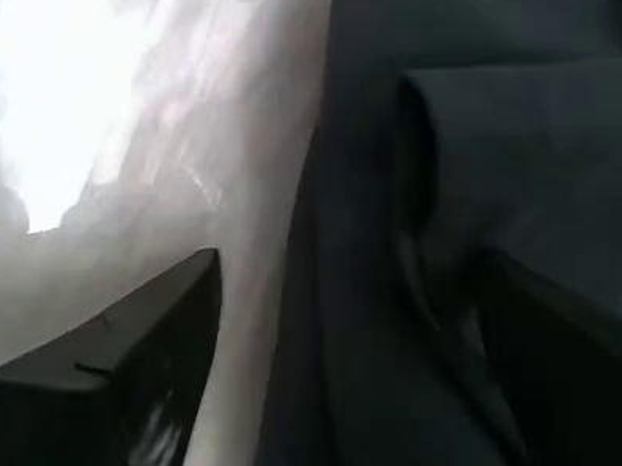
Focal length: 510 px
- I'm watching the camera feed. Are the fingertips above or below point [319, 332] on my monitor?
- Above.
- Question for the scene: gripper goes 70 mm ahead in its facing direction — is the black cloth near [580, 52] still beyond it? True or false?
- False.
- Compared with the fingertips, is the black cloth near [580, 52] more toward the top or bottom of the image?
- Top.
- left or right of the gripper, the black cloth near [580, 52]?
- Right.
